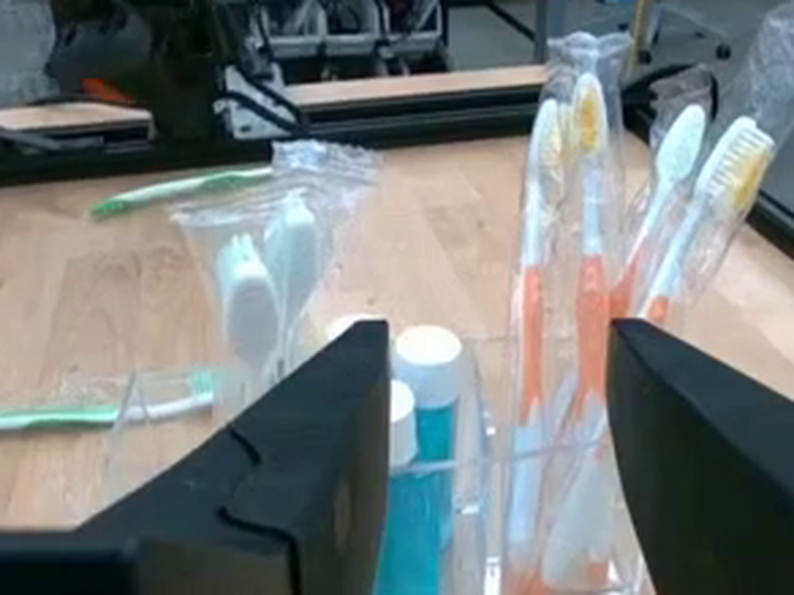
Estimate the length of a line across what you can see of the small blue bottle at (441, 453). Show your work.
Actual size ≈ 6.9 cm
Edge pixels: (423, 328), (452, 524)
Size in pixels = √((452 − 423)² + (524 − 328)²) = 198 px
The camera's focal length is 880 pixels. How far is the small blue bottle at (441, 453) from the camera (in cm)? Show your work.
Distance from the camera = focal length × actual size ÷ size in pixels = 880 × 6.9 ÷ 198 = 30.7 cm
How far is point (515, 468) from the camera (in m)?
0.32
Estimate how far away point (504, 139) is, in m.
0.73
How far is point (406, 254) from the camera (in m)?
0.56
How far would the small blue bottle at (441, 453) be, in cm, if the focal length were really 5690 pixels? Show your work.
Distance from the camera = focal length × actual size ÷ size in pixels = 5690 × 6.9 ÷ 198 = 198.3 cm
